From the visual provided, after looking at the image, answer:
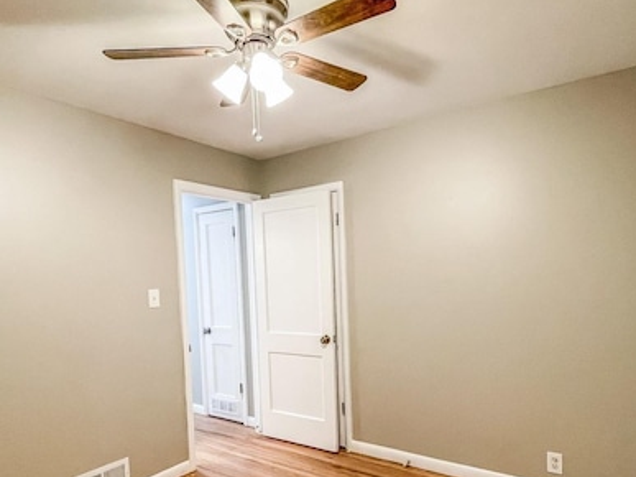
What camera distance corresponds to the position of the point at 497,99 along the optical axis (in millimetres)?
2769

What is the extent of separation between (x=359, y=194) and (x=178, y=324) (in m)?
1.67

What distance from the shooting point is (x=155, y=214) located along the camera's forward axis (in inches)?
117

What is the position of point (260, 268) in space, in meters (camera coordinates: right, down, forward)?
(-0.51, 0.29, 3.72)

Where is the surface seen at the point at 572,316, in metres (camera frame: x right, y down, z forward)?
(1.48, 0.47, 2.41)

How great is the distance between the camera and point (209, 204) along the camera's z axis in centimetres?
431

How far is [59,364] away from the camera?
7.64 feet

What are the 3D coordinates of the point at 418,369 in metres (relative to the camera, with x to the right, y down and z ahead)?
(0.72, 0.95, 2.94)

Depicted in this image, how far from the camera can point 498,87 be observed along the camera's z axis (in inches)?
102

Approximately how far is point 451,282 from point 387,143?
1.11 metres

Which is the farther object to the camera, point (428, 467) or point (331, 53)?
point (428, 467)

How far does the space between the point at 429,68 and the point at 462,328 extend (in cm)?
158

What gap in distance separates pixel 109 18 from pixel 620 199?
2.61m

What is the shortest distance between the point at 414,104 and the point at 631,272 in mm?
1576

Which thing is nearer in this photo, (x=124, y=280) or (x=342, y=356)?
(x=124, y=280)

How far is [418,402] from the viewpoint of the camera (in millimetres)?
2913

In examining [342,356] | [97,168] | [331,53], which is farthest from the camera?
[342,356]

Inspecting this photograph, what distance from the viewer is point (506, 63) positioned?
2.31 meters

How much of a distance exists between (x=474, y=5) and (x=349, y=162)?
164 centimetres

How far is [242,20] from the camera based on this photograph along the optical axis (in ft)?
5.03

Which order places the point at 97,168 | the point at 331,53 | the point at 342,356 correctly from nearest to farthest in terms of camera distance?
the point at 331,53 → the point at 97,168 → the point at 342,356

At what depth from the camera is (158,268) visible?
2940mm

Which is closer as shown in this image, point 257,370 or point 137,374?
point 137,374
